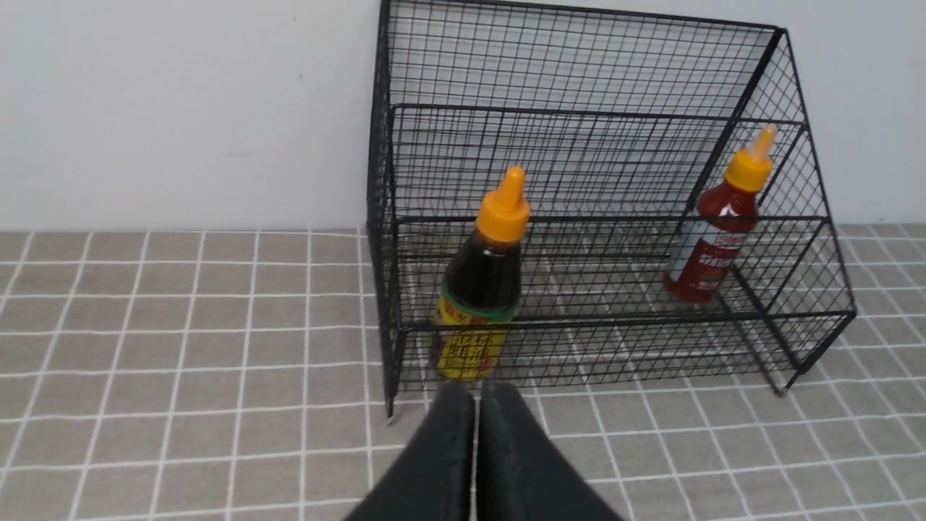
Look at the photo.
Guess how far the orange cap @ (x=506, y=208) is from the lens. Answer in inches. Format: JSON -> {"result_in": 15.8}
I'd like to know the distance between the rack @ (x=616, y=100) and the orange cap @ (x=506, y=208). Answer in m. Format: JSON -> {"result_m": 0.265}
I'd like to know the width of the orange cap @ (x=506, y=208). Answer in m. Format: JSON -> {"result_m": 0.029}
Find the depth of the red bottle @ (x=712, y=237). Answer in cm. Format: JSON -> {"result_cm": 55.4}
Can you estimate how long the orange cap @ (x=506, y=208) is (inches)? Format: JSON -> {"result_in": 1.9}
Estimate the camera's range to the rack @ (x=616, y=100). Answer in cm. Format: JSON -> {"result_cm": 60.7}
